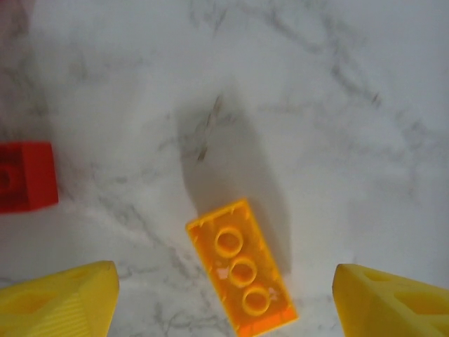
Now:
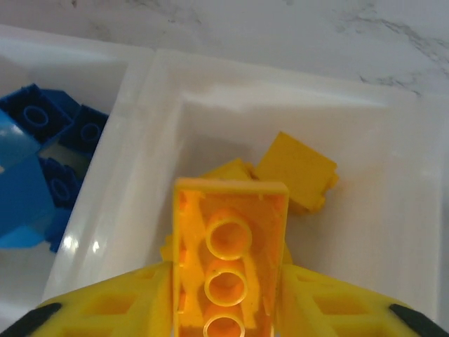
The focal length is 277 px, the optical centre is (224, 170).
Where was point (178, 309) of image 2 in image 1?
moved
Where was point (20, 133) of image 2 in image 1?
out of view
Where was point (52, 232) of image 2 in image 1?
out of view
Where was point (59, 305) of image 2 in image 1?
on the gripper
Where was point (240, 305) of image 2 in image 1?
moved
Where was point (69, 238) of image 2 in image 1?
out of view
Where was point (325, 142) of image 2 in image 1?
out of view
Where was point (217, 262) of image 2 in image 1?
moved
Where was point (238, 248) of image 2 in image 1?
moved
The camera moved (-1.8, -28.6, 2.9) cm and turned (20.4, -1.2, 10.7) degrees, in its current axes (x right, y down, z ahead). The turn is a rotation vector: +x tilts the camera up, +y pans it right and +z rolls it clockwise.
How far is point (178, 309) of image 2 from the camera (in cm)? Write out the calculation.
In image 1: it moved, so can't triangulate
Depth by eye ~ 8.1 cm
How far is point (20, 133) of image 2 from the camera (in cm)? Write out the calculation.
In image 1: out of view, so can't triangulate
Depth by eye ~ 14.5 cm
